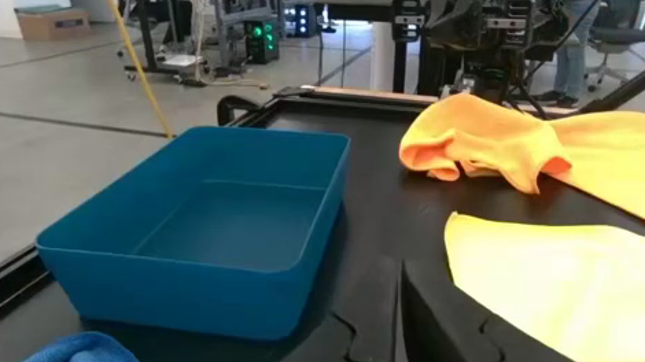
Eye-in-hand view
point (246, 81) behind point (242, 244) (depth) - 384.3 centimetres.
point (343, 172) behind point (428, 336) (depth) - 38.3 centimetres.
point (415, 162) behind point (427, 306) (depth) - 47.7 centimetres.
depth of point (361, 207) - 49.3 centimetres.
